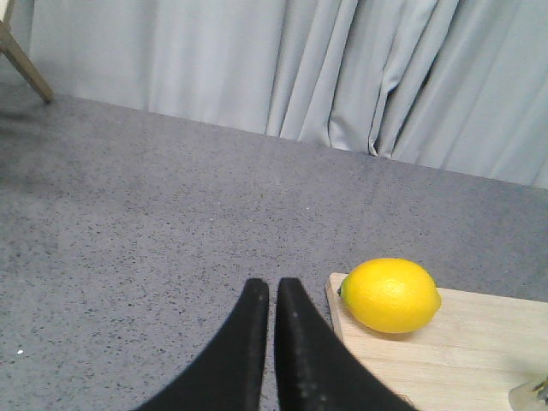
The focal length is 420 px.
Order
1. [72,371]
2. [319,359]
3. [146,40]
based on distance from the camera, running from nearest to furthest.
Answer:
[319,359] → [72,371] → [146,40]

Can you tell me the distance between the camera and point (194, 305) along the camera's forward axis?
1.302 ft

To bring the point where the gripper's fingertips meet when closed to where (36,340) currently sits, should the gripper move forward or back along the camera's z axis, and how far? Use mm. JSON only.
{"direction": "forward", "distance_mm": 218}

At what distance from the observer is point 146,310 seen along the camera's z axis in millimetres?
380

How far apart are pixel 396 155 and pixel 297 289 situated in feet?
2.28

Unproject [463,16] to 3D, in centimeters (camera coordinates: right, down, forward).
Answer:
(28.1, -25.5, 63.3)

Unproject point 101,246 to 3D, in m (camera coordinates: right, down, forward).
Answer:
(-0.175, 0.058, 0.429)

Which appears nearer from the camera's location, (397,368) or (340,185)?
(397,368)

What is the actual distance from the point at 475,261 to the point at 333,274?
23.8 centimetres

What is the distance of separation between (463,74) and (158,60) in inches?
19.36

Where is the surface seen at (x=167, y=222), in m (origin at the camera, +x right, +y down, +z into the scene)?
(-0.122, 0.039, 0.482)

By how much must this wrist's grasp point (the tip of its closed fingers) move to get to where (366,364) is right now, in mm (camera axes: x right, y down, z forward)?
(79, 119, 250)

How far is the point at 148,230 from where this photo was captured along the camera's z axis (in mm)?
463

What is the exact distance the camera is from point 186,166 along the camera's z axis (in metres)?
0.58

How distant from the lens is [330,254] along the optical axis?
0.50 metres

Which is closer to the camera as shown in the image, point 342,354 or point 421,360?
point 342,354

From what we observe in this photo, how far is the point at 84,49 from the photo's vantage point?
62.7 cm

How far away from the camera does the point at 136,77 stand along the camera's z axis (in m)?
0.66

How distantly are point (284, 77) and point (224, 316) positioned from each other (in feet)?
1.37

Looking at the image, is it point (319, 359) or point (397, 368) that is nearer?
point (319, 359)

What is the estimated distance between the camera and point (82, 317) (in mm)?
360

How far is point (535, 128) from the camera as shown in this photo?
2.448ft

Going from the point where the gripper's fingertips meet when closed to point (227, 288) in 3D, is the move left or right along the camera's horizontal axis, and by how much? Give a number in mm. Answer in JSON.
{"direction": "left", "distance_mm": 47}

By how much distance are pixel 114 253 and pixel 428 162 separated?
590 millimetres

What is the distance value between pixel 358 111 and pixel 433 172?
18.9 centimetres

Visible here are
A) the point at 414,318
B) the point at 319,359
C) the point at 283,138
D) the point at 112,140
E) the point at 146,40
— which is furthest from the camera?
the point at 283,138

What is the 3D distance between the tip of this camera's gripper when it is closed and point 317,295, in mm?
341
